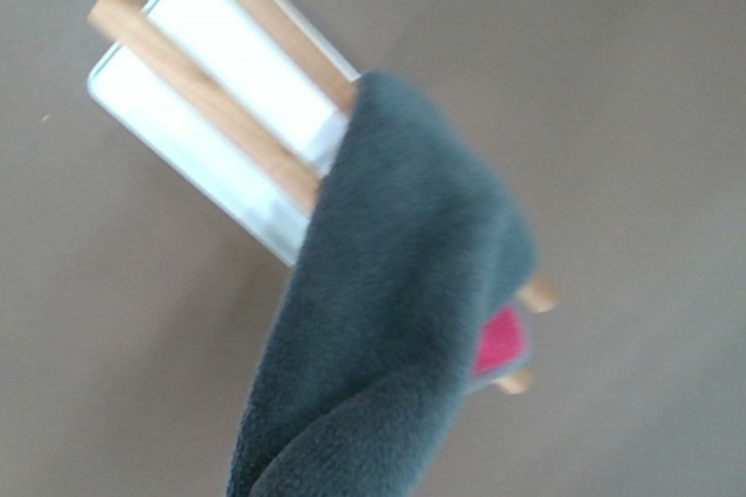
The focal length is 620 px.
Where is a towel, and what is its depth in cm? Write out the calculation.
Pixel: (418, 247)
Endpoints: (280, 307), (471, 374)
Size in the image = √((471 - 280)² + (374 - 307)²) = 202 px
Real size ≈ 5.8 cm
Depth = focal length × real size / size in the image = 620 × 5.8 / 202 = 17.8 cm
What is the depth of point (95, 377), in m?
0.38
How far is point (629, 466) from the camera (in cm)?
49.0
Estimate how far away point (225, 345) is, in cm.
39.1
